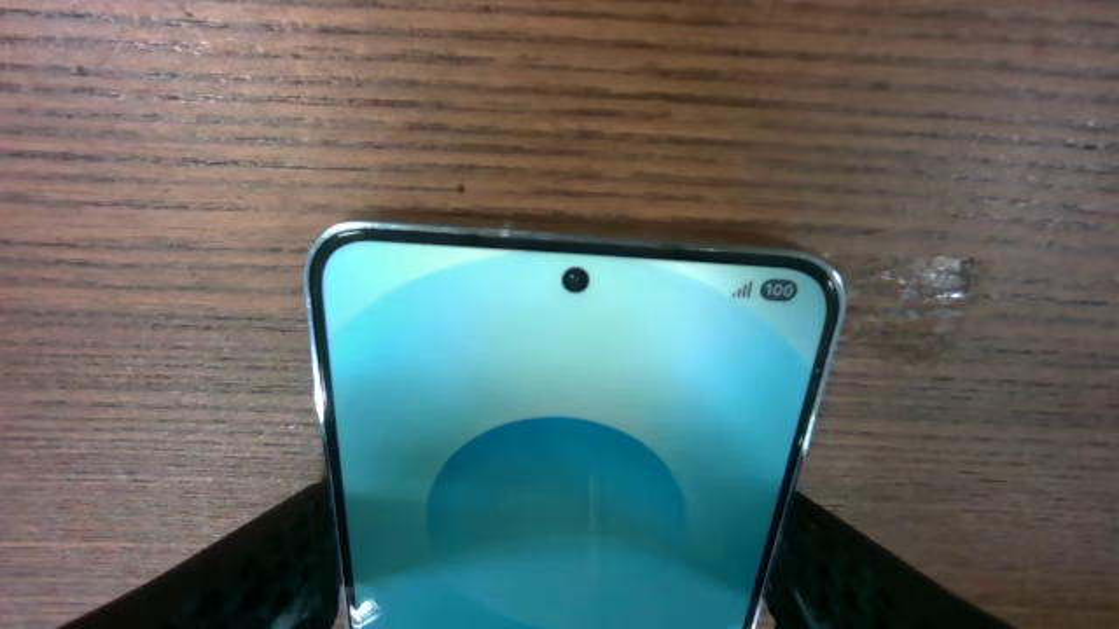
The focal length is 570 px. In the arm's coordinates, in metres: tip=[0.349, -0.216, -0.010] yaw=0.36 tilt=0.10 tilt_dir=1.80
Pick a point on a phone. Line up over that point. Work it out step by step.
Phone: at (569, 381)
Where the gripper would land: (554, 516)
Gap right in the image ≈ 0.001 m
Gap up in the image ≈ 0.029 m
Image right, in the arm's axes = (cos(yaw), sin(yaw)) = (cos(0.36), sin(0.36)) = (0.936, 0.352)
Image up, in the arm's axes = (-sin(yaw), cos(yaw)) = (-0.352, 0.936)
Move = gap right × image right + gap up × image up = 0.001 × (0.936, 0.352) + 0.029 × (-0.352, 0.936) = (-0.009, 0.027) m
Goal = tip + move = (0.349, -0.216) + (-0.009, 0.027) = (0.340, -0.189) m
Length of the move = √((-0.009)² + 0.027²) = 0.028 m
Lined up already (within 0.02 m)? 0.028 ≥ 0.02, so no
